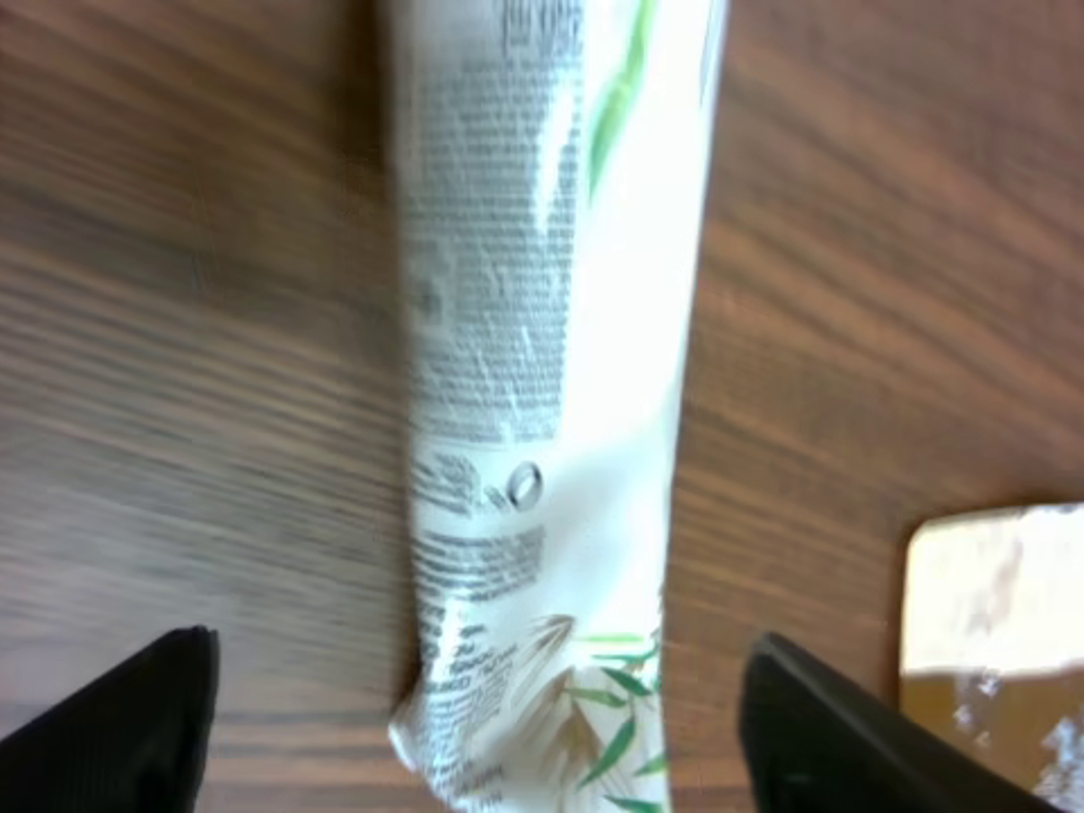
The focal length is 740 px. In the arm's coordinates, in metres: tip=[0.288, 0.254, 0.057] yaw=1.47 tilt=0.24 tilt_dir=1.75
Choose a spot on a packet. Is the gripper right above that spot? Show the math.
Packet: pixel (1055, 588)
Where the gripper would land: (401, 457)
Error right in the picture ≈ 0.175 m
Error up in the picture ≈ -0.050 m
Picture right, in the arm's axes = (cos(yaw), sin(yaw)) = (cos(1.47), sin(1.47)) = (0.101, 0.995)
Picture up, in the arm's axes = (-sin(yaw), cos(yaw)) = (-0.995, 0.101)
Move = error right × picture right + error up × picture up = 0.175 × (0.101, 0.995) + (-0.050) × (-0.995, 0.101) = (0.067, 0.169) m
Goal = tip + move = (0.288, 0.254) + (0.067, 0.169) = (0.355, 0.423) m
Distance to move = √(0.067² + 0.169²) = 0.182 m
Lined up (within 0.02 m)? 0.182 ≥ 0.02, so no
